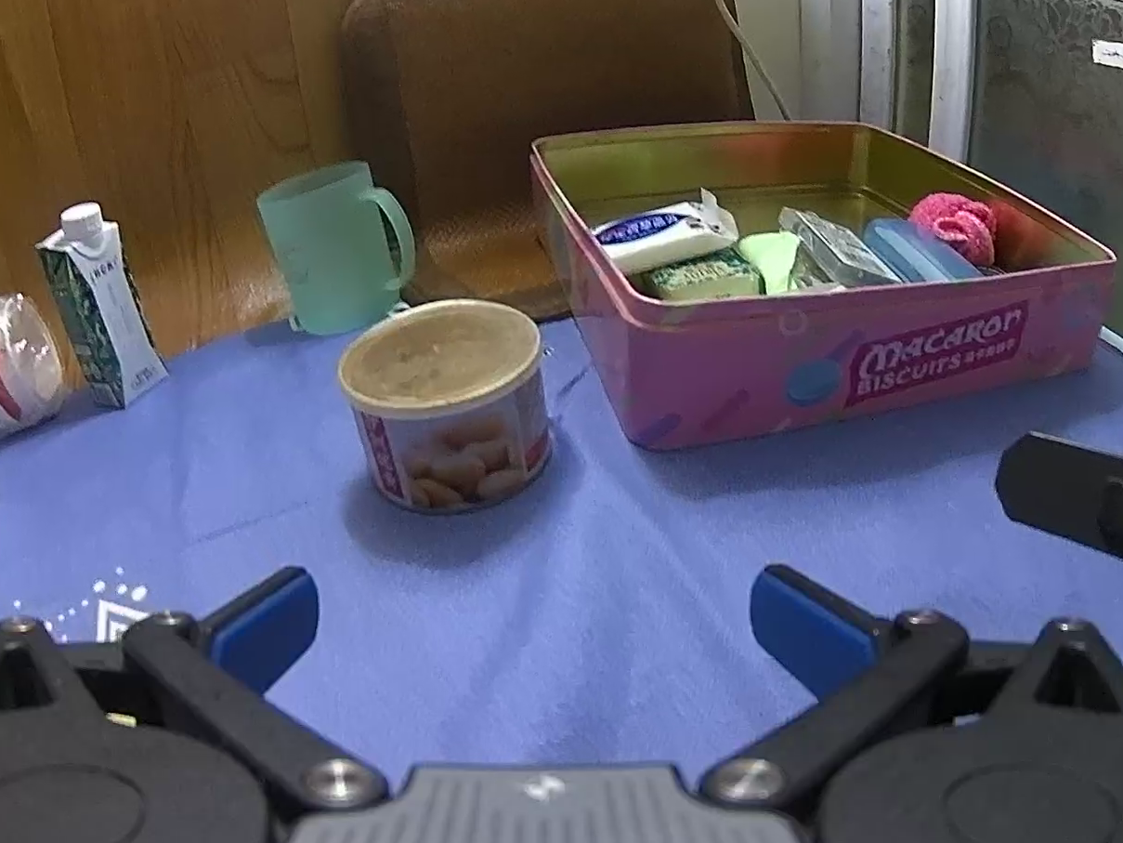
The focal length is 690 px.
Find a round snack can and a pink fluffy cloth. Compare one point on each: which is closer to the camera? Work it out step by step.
Round snack can: at (441, 383), depth ≈ 25.0 cm
Pink fluffy cloth: at (968, 224), depth ≈ 37.2 cm
Depths: 25.0 < 37.2
Closer to the camera: round snack can
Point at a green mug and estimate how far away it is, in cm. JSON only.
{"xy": [322, 224], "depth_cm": 39.1}
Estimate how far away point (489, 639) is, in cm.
21.3
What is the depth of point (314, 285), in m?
0.41
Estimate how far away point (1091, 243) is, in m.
0.29
